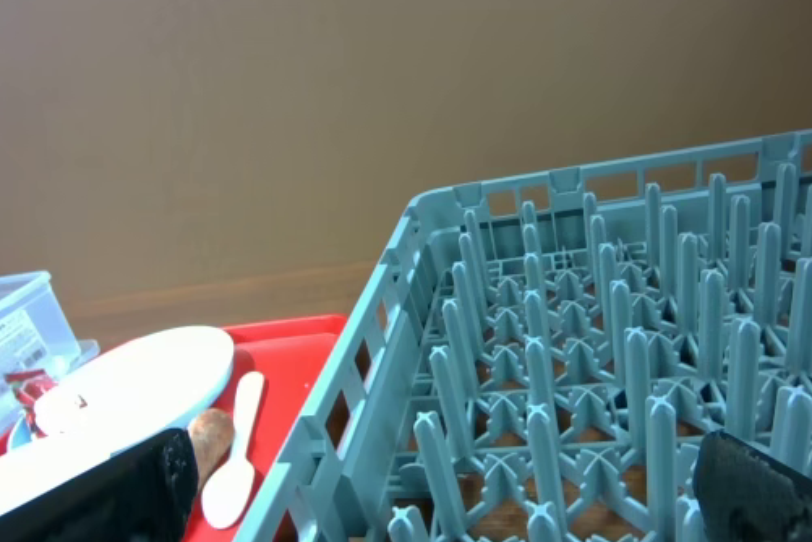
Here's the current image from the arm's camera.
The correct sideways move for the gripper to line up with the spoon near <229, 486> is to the left.
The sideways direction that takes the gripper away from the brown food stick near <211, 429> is right.
